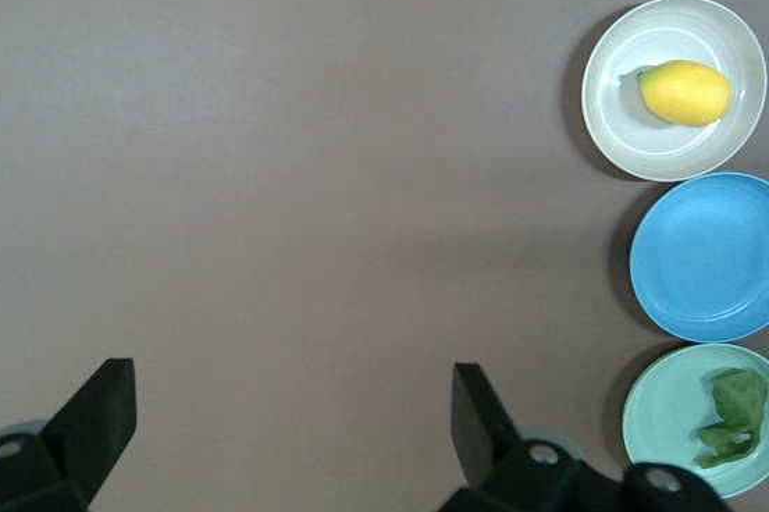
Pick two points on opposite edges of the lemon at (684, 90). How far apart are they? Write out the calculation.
Real size ≈ 6.1 cm
Edges: (679, 122), (689, 62)
Size in the image = √((689 − 679)² + (122 − 62)²) = 61 px
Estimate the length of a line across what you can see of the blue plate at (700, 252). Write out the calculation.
Real size ≈ 19.2 cm
Edges: (699, 177), (699, 341)
Size in the image = 341 − 177 = 164 px
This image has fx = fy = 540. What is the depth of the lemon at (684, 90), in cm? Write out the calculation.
Distance from the camera = focal length × real size ÷ size in the image = 540 × 6.1 ÷ 61 = 54.0 cm
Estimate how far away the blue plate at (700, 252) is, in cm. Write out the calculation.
Distance from the camera = focal length × real size ÷ size in the image = 540 × 19.2 ÷ 164 = 63.2 cm
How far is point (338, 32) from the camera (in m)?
0.595
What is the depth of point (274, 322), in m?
0.640
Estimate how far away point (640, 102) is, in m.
0.590
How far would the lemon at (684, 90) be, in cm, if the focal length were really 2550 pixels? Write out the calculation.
Distance from the camera = focal length × real size ÷ size in the image = 2550 × 6.1 ÷ 61 = 255.0 cm
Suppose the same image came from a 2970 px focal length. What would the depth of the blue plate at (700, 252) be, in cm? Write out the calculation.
Distance from the camera = focal length × real size ÷ size in the image = 2970 × 19.2 ÷ 164 = 347.7 cm
